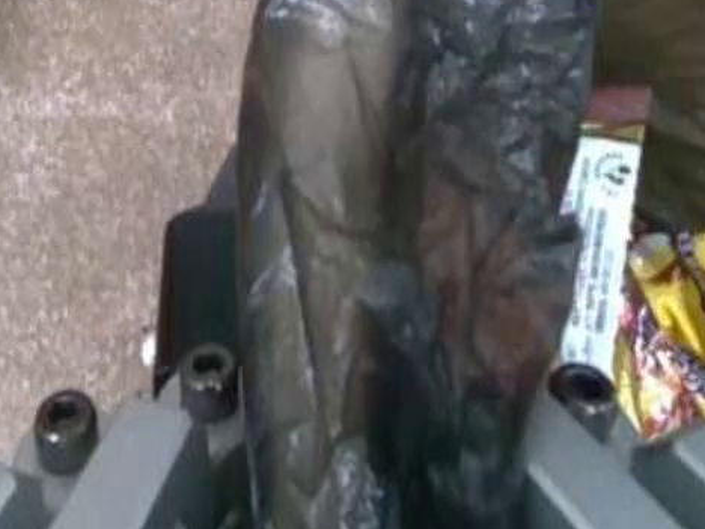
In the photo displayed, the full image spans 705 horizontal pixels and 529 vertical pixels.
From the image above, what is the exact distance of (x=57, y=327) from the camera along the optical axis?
1.357 feet

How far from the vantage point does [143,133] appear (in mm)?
470

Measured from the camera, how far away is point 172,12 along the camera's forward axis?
50.9 cm

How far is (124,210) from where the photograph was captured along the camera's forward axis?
44.9 centimetres

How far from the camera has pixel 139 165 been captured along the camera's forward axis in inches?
18.18

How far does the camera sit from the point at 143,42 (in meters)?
0.494

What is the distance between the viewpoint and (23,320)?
0.409 metres

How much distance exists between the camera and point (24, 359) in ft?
1.320

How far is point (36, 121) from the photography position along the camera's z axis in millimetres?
452
